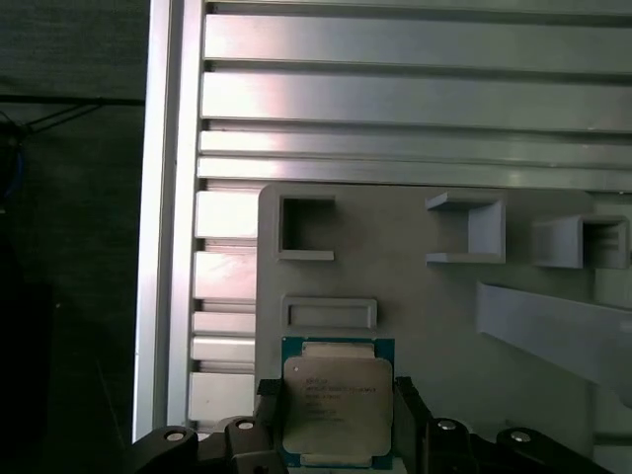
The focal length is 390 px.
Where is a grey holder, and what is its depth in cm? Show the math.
Position in the image: (574, 241)
Endpoints: (581, 215), (581, 268)
Apparent size = 268 - 215 = 53 px
Actual size ~ 2.9 cm
Depth = focal length * actual size / apparent size = 390 * 2.9 / 53 = 21.3 cm
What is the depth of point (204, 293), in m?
0.258
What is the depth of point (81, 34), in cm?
113.9
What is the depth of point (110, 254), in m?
1.109
